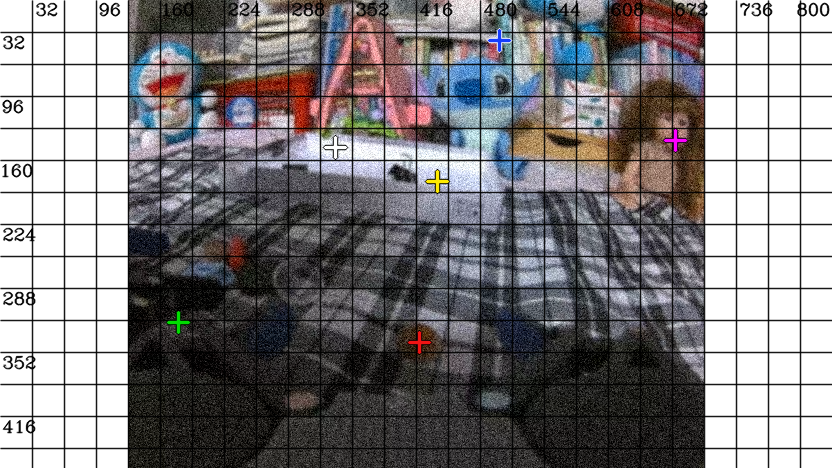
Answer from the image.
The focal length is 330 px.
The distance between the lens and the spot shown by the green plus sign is 146 mm.
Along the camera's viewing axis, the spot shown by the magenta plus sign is 382 mm out.
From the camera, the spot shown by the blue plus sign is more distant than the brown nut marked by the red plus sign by 392 mm.
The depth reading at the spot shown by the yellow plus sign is 411 mm.
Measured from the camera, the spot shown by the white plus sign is 507 mm away.
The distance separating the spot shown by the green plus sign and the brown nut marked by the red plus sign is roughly 136 mm.
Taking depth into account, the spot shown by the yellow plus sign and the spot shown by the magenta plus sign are 394 mm apart.
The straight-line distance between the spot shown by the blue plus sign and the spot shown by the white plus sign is 382 mm.
